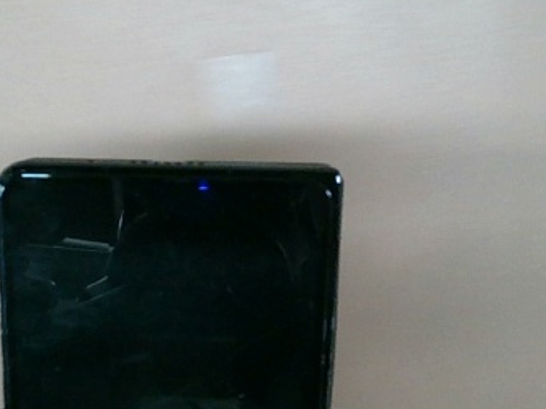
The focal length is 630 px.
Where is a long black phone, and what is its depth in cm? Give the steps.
Location: (168, 287)
Opposite edges: (4, 368), (330, 368)
Size in the image = 330 - 4 = 326 px
True size ~ 6.8 cm
Distance = focal length * true size / size in the image = 630 * 6.8 / 326 = 13.1 cm
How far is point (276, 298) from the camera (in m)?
0.127
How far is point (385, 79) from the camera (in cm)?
22.3
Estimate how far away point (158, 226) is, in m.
0.125
